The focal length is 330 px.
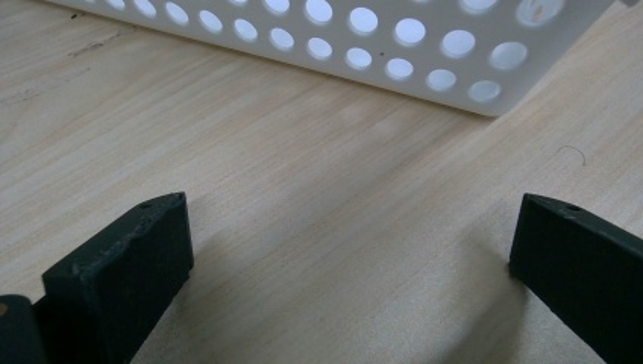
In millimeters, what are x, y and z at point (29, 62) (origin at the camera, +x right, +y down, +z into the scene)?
(-121, -50, 136)

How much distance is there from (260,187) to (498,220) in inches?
3.13

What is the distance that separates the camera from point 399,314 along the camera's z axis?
95 millimetres

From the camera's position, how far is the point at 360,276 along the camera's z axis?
0.099m

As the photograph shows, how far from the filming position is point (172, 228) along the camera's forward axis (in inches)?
3.00

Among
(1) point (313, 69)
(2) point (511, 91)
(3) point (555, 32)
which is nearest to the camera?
(3) point (555, 32)

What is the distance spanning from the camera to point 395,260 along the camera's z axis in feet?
0.333

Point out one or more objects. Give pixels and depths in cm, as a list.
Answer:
- white basket [395, 46]: 10.7 cm

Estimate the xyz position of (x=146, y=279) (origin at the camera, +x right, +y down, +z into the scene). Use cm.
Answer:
(-3.6, 2.0, 6.7)

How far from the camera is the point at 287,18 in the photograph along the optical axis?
111 millimetres

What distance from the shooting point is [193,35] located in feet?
0.442

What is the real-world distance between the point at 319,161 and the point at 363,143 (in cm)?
1.8

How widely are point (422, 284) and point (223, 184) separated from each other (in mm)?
71

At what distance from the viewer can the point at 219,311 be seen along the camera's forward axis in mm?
95

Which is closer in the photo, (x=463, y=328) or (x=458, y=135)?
(x=463, y=328)

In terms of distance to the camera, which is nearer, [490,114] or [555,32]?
[555,32]

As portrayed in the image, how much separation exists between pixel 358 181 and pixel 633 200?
0.304ft

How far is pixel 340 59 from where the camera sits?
0.393ft
